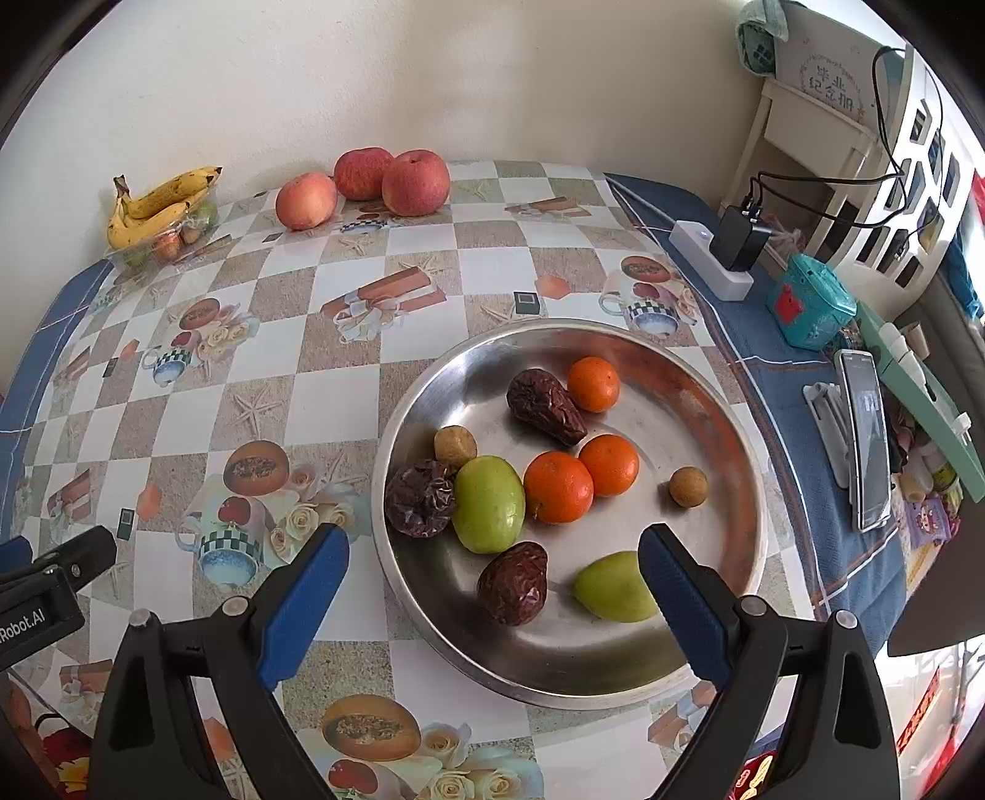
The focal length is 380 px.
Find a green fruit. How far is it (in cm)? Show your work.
Location: (490, 504)
Opposite edges: (486, 553), (492, 456)
Size in pixels = sqrt((492 - 486)**2 + (553 - 456)**2) = 97 px
True size ~ 4.8 cm
Depth = focal length * true size / size in pixels = 380 * 4.8 / 97 = 18.8 cm
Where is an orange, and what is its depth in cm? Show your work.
Location: (559, 490)
Opposite edges: (553, 451), (563, 522)
Size in pixels = sqrt((563 - 553)**2 + (522 - 451)**2) = 72 px
True size ~ 3.7 cm
Depth = focal length * true size / size in pixels = 380 * 3.7 / 72 = 19.5 cm
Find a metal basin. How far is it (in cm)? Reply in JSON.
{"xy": [566, 660], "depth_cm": 16.1}
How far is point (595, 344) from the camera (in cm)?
24.5
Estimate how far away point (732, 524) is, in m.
0.191
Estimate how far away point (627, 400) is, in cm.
24.7
